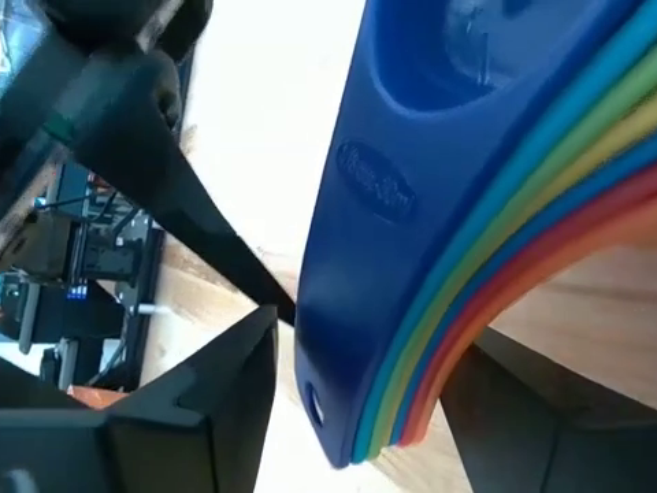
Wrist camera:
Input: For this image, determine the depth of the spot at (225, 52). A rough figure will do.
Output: ~16 inches.
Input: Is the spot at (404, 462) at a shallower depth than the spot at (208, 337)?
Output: Yep.
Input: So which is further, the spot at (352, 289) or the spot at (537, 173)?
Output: The spot at (352, 289).
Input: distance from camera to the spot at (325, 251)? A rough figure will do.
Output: ~4 inches.
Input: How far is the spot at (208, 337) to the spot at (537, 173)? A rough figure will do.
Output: ~11 inches.
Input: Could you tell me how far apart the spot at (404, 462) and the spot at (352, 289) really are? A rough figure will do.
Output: ~4 inches.
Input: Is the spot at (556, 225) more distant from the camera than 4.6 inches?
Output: Nope.
